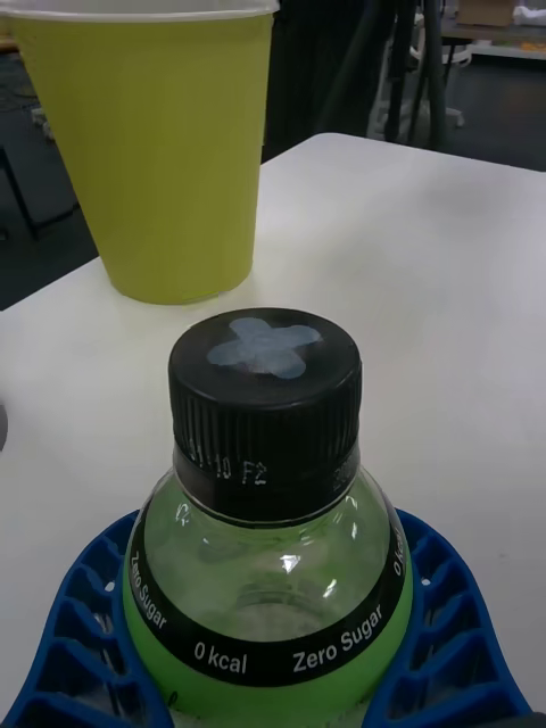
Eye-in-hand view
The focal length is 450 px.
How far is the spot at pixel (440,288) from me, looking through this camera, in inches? Depth: 18.3 inches.
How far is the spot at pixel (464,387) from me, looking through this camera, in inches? Depth: 14.2 inches.
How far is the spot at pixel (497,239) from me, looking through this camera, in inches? Depth: 21.4 inches.
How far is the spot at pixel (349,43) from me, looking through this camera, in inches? Depth: 54.1 inches.
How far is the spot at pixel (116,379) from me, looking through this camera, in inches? Depth: 14.4 inches.
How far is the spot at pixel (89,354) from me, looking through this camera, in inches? Depth: 15.3 inches.
